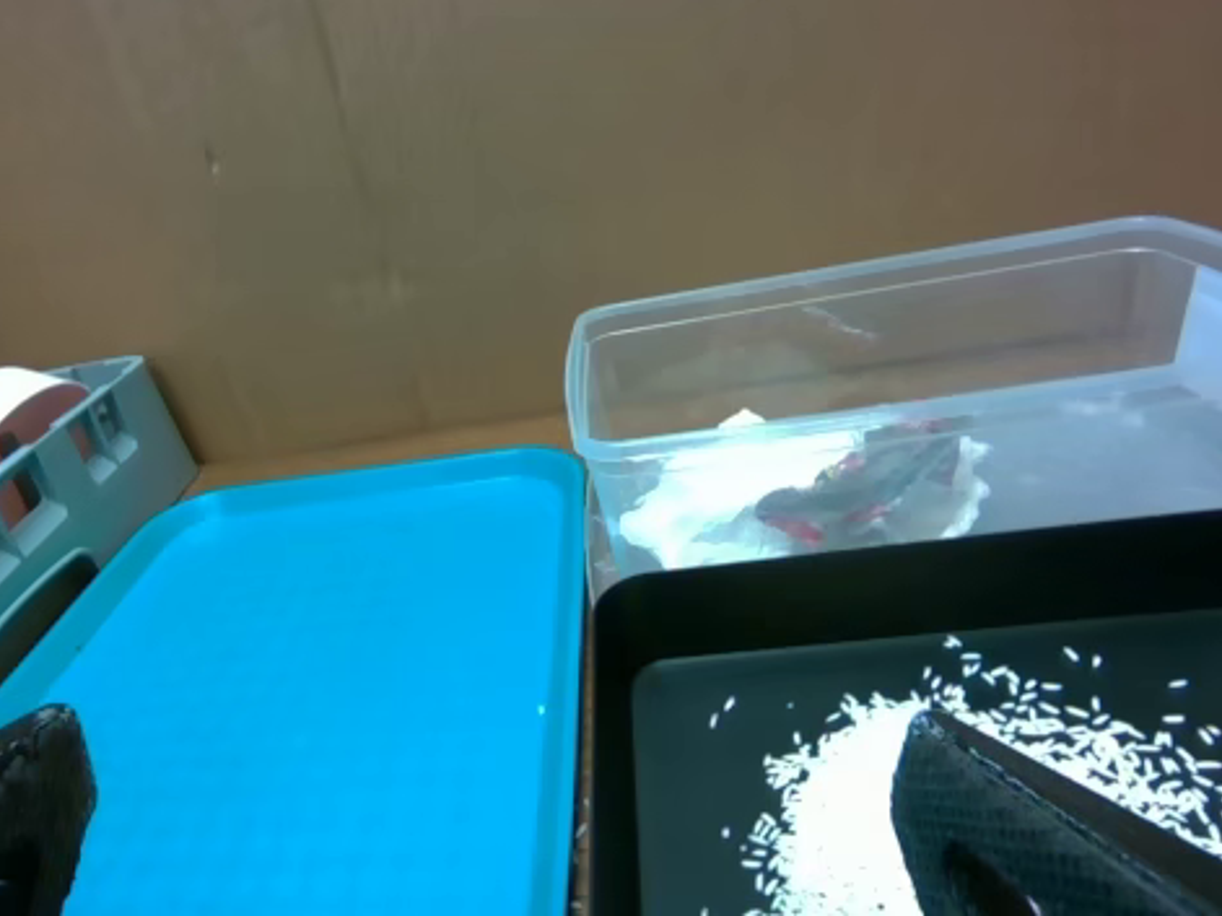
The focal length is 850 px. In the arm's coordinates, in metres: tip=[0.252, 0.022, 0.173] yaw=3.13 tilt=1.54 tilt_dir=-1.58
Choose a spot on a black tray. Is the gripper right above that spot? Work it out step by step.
Black tray: pixel (1122, 574)
Spot straight below the gripper: below the picture
Gap right in the picture ≈ 0.219 m
Gap up in the picture ≈ 0.203 m
Picture right, in the arm's axes = (cos(yaw), sin(yaw)) = (cos(3.13), sin(3.13)) = (-1.000, 0.012)
Picture up, in the arm's axes = (-sin(yaw), cos(yaw)) = (-0.012, -1.000)
Move = gap right * picture right + gap up * picture up = 0.219 * (-1.000, 0.012) + 0.203 * (-0.012, -1.000) = (-0.221, -0.200) m
Goal = tip + move = (0.252, 0.022) + (-0.221, -0.200) = (0.031, -0.178) m
Distance to move = sqrt((-0.221)^2 + (-0.200)^2) = 0.298 m
Lined up (within 0.02 m)? 0.298 >= 0.02, so no
